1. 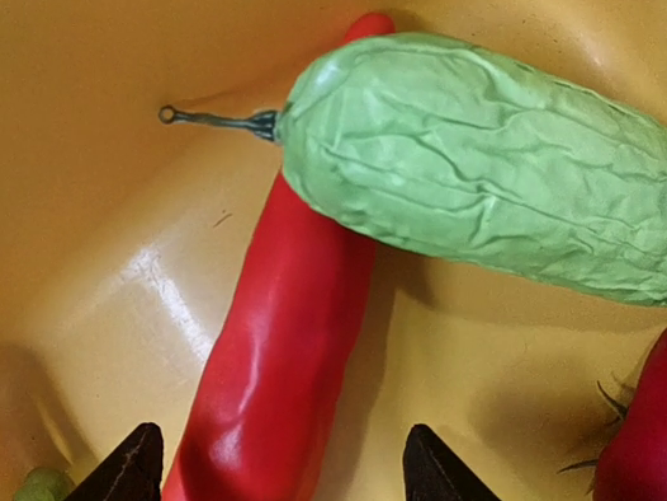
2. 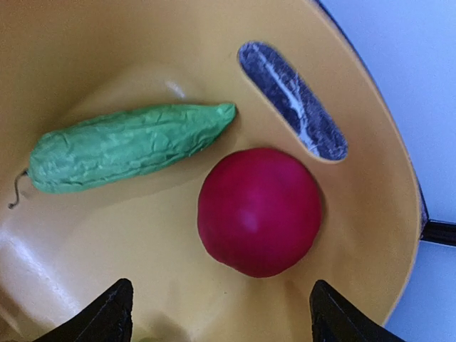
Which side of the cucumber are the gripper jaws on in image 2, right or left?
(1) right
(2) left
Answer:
1
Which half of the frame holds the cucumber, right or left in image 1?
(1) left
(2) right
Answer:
2
